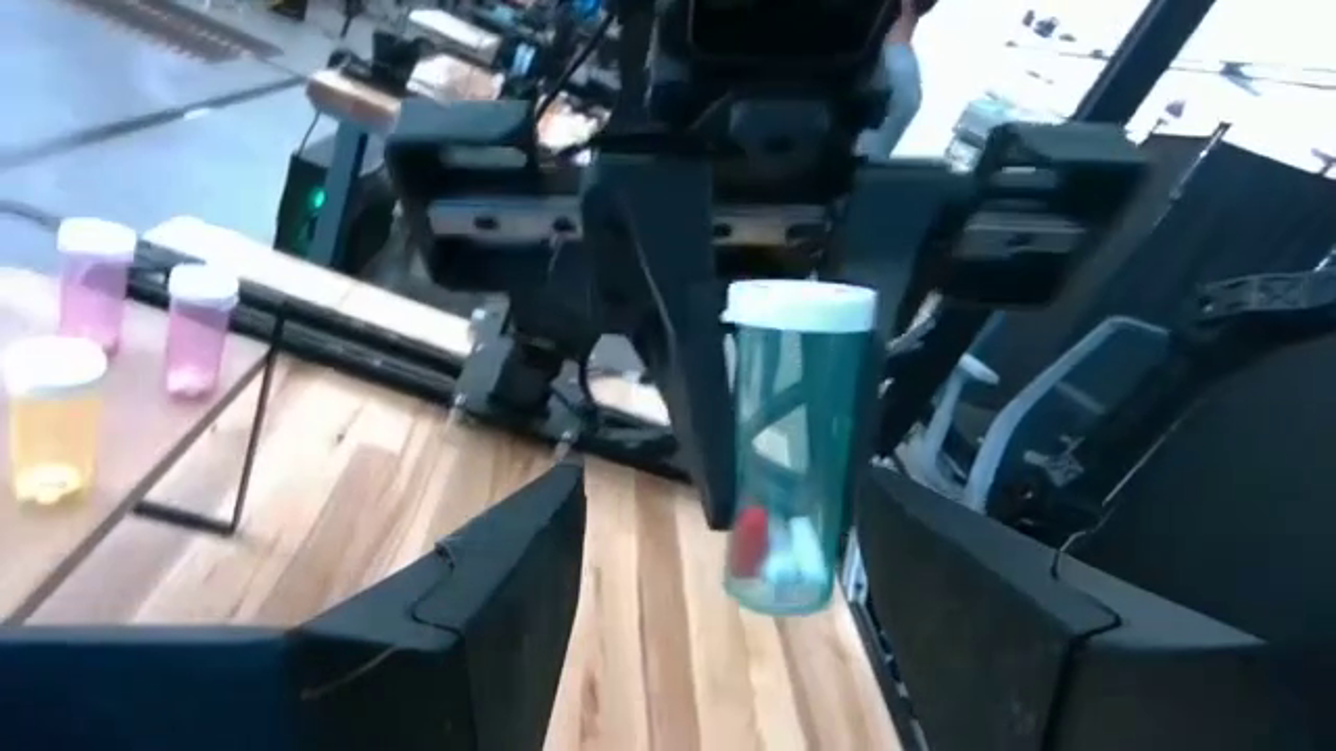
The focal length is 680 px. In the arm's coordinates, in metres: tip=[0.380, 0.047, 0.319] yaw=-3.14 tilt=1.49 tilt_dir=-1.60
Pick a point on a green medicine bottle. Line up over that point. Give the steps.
Green medicine bottle: pixel (796, 451)
Going straight down, the gripper lands: below the image
Offset right in the image ≈ 0.012 m
Offset up in the image ≈ 0.015 m
Image right, in the arm's axes = (cos(yaw), sin(yaw)) = (cos(-3.14), sin(-3.14)) = (-1.000, -0.002)
Image up, in the arm's axes = (-sin(yaw), cos(yaw)) = (0.002, -1.000)
Move = offset right × image right + offset up × image up = 0.012 × (-1.000, -0.002) + 0.015 × (0.002, -1.000) = (-0.012, -0.015) m
Target = tip + move = (0.380, 0.047) + (-0.012, -0.015) = (0.368, 0.032) m
Distance to move = √((-0.012)² + (-0.015)²) = 0.019 m
Lined up already (within 0.02 m)? 0.019 < 0.02, so yes
